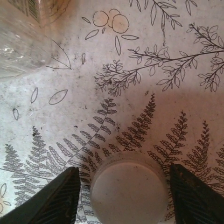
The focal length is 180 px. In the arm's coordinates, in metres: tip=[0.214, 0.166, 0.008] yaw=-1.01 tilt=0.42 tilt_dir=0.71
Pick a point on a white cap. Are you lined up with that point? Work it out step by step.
White cap: pixel (129, 196)
Spot straight below the gripper: (124, 174)
Gap right in the picture ≈ 0.002 m
Gap up in the picture ≈ -0.007 m
Picture right, in the arm's axes = (cos(yaw), sin(yaw)) = (cos(-1.01), sin(-1.01)) = (0.532, -0.847)
Picture up, in the arm's axes = (-sin(yaw), cos(yaw)) = (0.847, 0.532)
Move = gap right × picture right + gap up × picture up = 0.002 × (0.532, -0.847) + (-0.007) × (0.847, 0.532) = (-0.005, -0.005) m
New position = tip + move = (0.214, 0.166) + (-0.005, -0.005) = (0.209, 0.161) m
Length of the move = √((-0.005)² + (-0.005)²) = 0.007 m
Lined up (within 0.02 m)? 0.007 < 0.02, so yes
